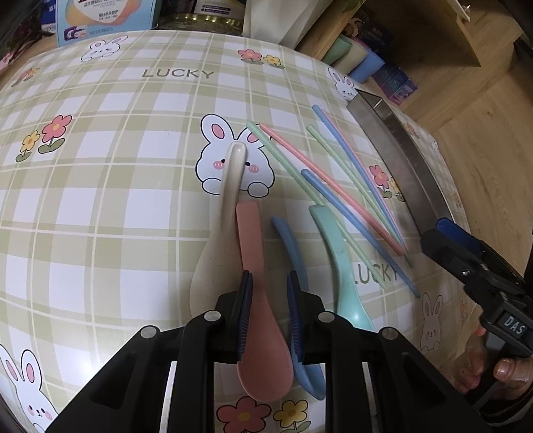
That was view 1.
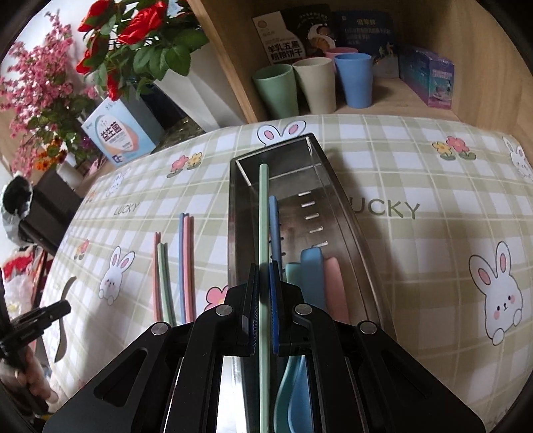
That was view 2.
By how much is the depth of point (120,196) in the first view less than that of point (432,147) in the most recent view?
5.6cm.
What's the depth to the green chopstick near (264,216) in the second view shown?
14.5cm.
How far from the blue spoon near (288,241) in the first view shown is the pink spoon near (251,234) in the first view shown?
3.6cm.
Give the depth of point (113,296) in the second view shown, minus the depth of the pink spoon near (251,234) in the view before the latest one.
7.9cm.
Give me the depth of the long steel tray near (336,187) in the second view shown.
15.3cm.
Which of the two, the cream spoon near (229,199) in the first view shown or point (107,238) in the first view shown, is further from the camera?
The cream spoon near (229,199) in the first view shown.
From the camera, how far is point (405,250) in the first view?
23.3cm.
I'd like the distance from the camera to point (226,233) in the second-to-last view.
15.1cm.
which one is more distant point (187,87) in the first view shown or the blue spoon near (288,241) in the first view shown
Point (187,87) in the first view shown.
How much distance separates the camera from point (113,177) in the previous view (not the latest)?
13.7cm.
